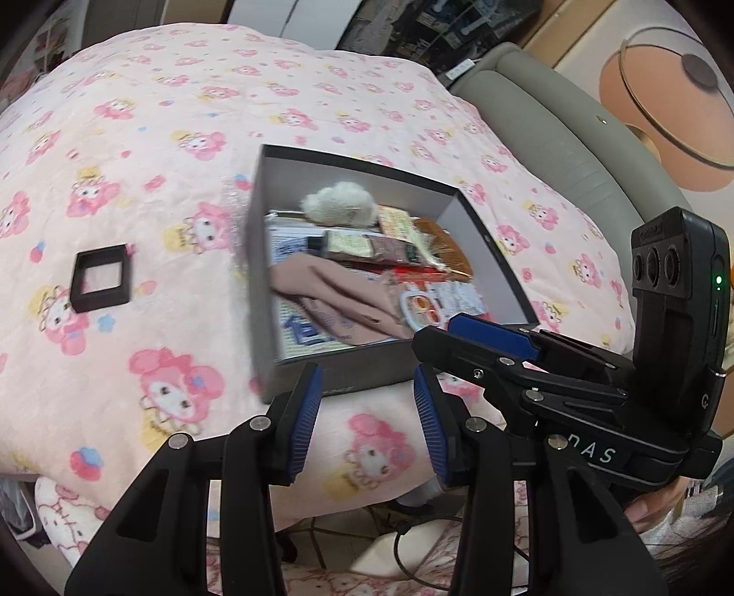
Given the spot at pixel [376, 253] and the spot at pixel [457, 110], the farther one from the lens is the spot at pixel [457, 110].
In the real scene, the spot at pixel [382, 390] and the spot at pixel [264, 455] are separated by 22 cm, point to point.
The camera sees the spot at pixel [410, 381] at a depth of 29 cm.
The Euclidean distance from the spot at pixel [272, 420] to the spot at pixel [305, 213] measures 29 cm.
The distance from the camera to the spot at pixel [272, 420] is 8 cm.
